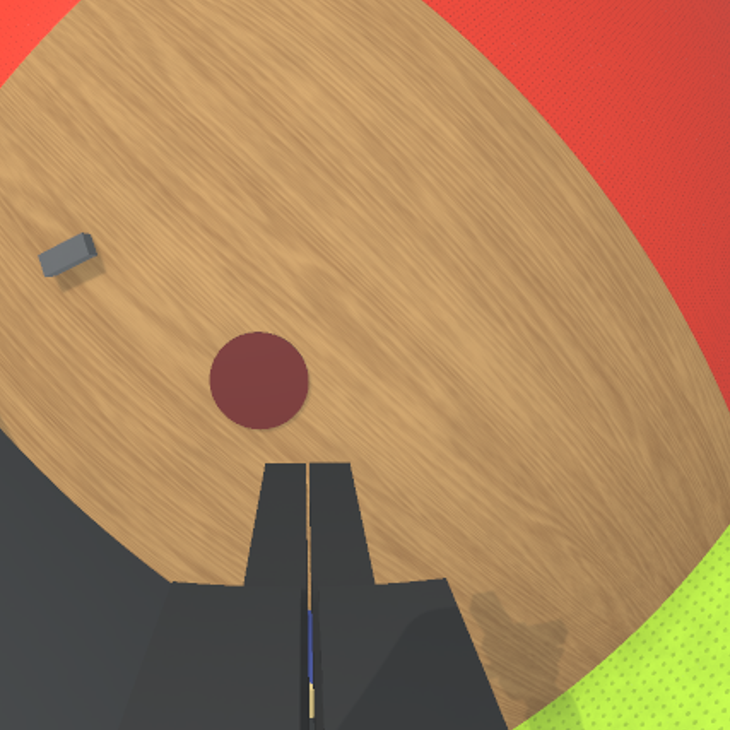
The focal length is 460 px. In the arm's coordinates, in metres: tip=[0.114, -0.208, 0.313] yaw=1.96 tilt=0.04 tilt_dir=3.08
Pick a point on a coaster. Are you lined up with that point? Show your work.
Coaster: pixel (259, 380)
Where the gripper would land: (299, 339)
Error right in the image ≈ -0.038 m
Error up in the image ≈ -0.036 m
Image right, in the arm's axes = (cos(yaw), sin(yaw)) = (cos(1.96), sin(1.96)) = (-0.379, 0.925)
Image up, in the arm's axes = (-sin(yaw), cos(yaw)) = (-0.925, -0.379)
Move = error right × image right + error up × image up = -0.038 × (-0.379, 0.925) + (-0.036) × (-0.925, -0.379) = (0.048, -0.022) m
Goal = tip + move = (0.114, -0.208) + (0.048, -0.022) = (0.162, -0.230) m
Distance to move = √(0.048² + (-0.022)²) = 0.053 m
Lined up (within 0.02 m)? 0.053 ≥ 0.02, so no
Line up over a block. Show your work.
Block: pixel (67, 255)
Where the gripper would land: (299, 339)
Error right in the image ≈ -0.214 m
Error up in the image ≈ 0.084 m
Image right, in the arm's axes = (cos(yaw), sin(yaw)) = (cos(1.96), sin(1.96)) = (-0.379, 0.925)
Image up, in the arm's axes = (-sin(yaw), cos(yaw)) = (-0.925, -0.379)
Move = error right × image right + error up × image up = -0.214 × (-0.379, 0.925) + 0.084 × (-0.925, -0.379) = (0.003, -0.230) m
Goal = tip + move = (0.114, -0.208) + (0.003, -0.230) = (0.117, -0.438) m
Distance to move = √(0.003² + (-0.230)²) = 0.230 m
Lined up already (within 0.02 m)? 0.230 ≥ 0.02, so no
